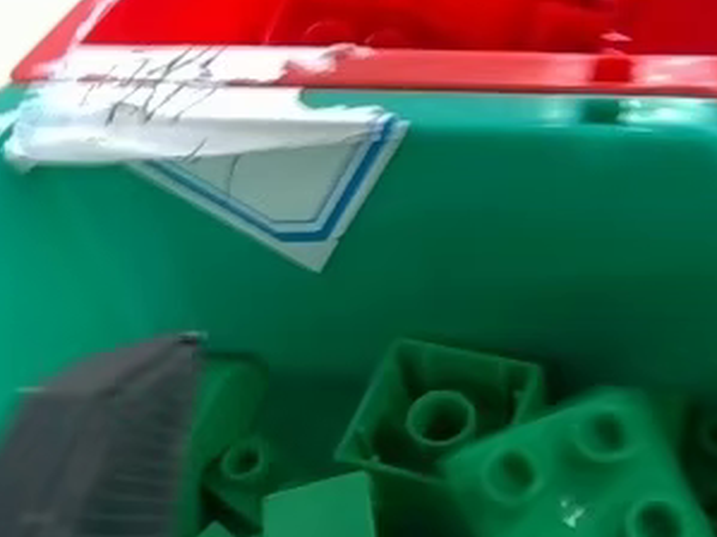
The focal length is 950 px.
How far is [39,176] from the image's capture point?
0.609ft

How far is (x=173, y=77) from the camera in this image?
18.4cm

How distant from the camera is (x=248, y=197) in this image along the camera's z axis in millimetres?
177

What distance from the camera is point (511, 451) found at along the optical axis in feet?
0.51

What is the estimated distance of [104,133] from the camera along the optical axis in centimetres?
17.8

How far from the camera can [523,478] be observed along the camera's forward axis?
154 mm

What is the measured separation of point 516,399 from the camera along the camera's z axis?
0.567 feet

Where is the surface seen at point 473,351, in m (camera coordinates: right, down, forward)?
(0.022, 0.016, 0.180)

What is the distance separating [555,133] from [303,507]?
77mm

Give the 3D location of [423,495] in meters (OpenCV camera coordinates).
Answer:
(0.012, 0.041, 0.167)

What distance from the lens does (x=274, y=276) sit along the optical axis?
18.9cm

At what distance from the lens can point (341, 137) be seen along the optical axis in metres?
0.16

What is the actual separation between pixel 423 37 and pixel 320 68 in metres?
0.10

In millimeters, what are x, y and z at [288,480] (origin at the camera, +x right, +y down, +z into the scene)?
(-13, 42, 186)

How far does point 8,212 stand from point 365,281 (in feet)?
0.22

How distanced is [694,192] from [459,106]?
0.131 ft

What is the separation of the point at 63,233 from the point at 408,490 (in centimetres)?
8.4
